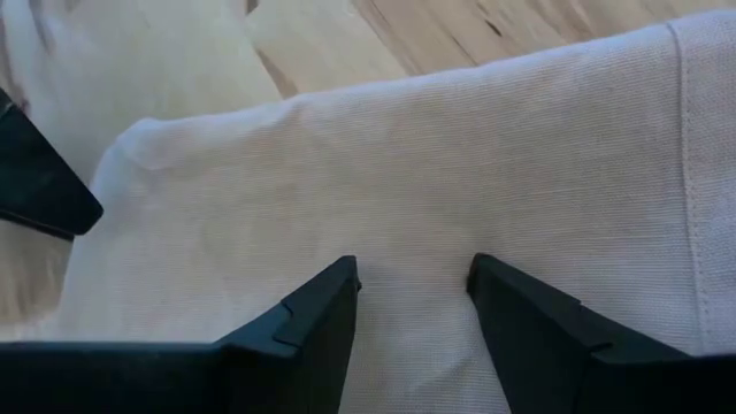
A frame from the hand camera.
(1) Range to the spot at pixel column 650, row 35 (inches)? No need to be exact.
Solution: 4 in
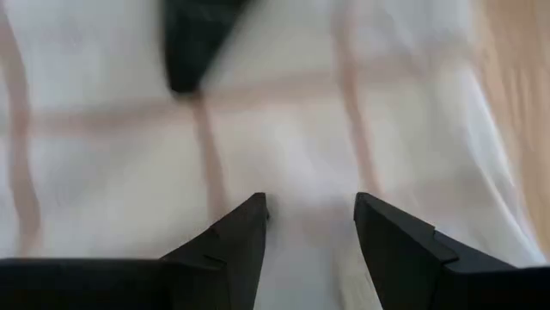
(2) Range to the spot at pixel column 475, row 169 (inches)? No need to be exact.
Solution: 6 in
